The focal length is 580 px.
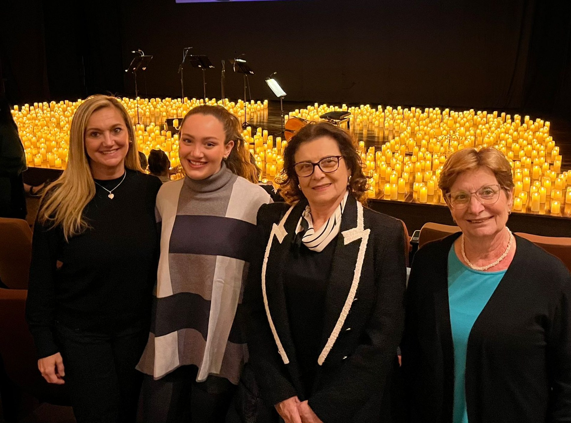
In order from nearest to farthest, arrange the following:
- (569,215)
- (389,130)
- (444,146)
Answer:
(569,215), (444,146), (389,130)

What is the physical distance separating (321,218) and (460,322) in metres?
0.51

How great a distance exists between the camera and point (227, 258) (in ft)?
6.18

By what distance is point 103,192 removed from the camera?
1969 millimetres

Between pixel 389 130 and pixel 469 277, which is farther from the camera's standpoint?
pixel 389 130

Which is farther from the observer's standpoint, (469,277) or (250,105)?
(250,105)

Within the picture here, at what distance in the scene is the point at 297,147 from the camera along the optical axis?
5.91 feet

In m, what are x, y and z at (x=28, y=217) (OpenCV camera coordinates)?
(-2.43, 0.05, 5.48)

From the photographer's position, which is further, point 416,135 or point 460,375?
point 416,135

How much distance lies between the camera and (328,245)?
5.72ft

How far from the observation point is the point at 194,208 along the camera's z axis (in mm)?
1927

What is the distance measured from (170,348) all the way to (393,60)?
11643 millimetres

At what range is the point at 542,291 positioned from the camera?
5.12ft

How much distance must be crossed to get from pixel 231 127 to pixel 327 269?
2.03ft

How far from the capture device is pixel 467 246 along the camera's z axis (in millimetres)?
1677

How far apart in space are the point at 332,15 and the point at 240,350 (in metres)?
11.9

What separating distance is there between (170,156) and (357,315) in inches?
168

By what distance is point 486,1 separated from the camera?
37.6ft

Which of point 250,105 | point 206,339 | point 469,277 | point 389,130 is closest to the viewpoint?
point 469,277

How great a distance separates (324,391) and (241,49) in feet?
41.8

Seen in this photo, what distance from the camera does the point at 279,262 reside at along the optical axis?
175 centimetres

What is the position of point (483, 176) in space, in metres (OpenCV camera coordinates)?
(0.55, -0.10, 1.62)

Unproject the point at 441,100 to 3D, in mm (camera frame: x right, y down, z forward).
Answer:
(3366, -2400, 12477)
